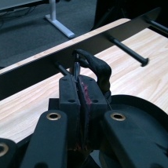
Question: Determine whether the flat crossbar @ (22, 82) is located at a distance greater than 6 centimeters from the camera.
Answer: Yes.

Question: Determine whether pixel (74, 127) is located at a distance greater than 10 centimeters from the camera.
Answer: No.

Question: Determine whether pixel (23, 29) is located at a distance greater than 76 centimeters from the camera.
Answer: Yes.

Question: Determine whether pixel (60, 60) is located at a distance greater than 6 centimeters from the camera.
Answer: Yes.

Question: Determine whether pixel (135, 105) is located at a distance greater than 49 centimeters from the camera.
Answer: No.

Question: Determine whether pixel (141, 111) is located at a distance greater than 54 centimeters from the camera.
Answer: No.

